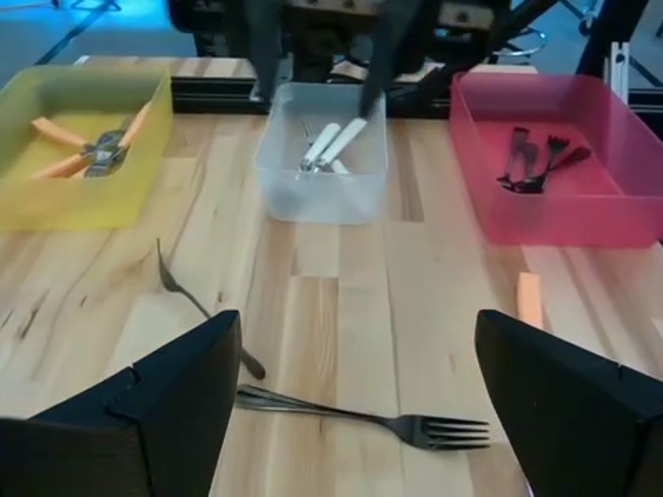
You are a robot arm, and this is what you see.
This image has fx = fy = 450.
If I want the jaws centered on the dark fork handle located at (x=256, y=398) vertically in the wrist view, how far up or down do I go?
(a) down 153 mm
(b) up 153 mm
(a)
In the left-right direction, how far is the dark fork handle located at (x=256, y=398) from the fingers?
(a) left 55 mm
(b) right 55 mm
(a)
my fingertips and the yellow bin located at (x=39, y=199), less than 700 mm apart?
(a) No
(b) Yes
(b)
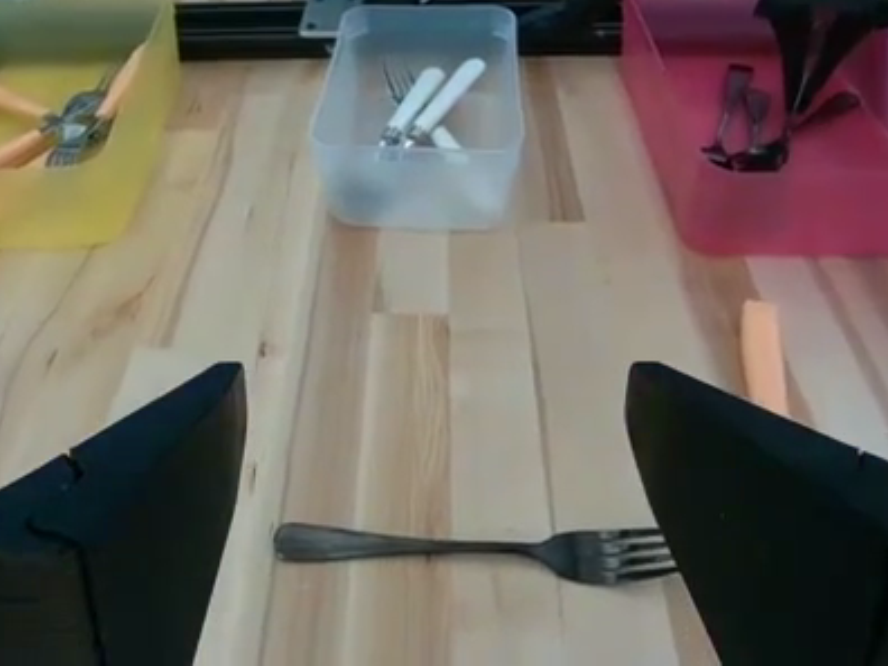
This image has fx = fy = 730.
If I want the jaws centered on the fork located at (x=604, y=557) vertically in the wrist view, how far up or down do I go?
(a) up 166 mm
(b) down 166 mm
(b)
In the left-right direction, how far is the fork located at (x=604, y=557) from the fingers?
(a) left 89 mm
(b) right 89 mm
(b)
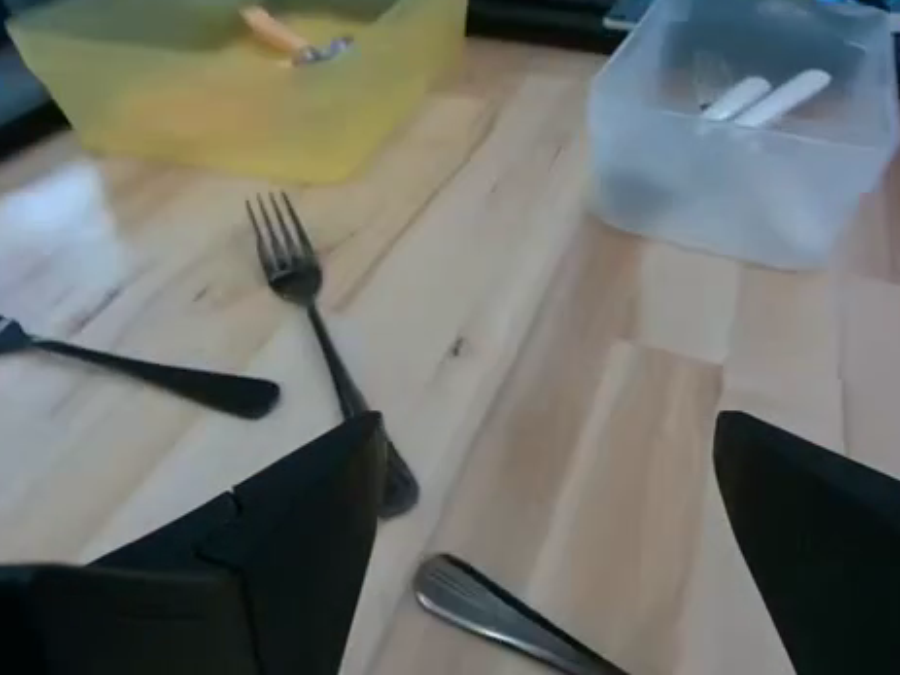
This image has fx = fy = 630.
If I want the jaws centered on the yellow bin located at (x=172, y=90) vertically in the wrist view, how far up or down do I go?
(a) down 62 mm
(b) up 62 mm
(b)
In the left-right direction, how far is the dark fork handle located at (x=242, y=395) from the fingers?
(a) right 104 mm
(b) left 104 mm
(b)
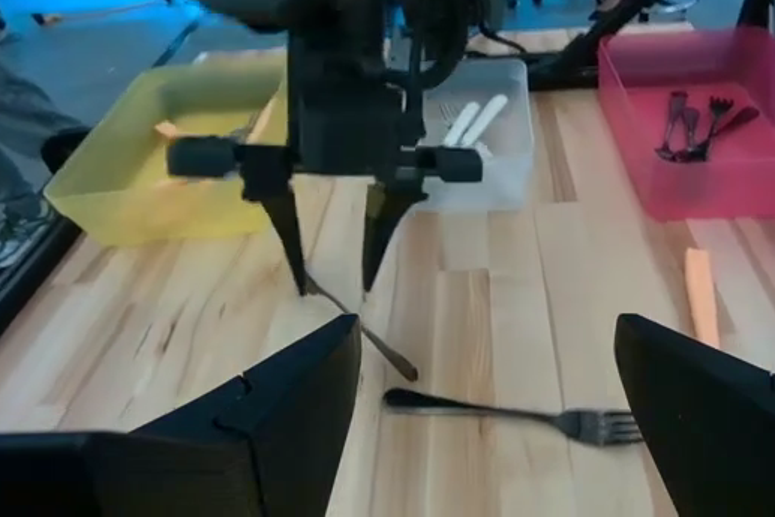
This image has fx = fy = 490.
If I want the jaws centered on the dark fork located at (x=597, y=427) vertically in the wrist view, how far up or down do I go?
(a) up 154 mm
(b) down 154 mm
(b)
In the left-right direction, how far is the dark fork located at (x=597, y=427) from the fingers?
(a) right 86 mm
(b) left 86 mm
(a)
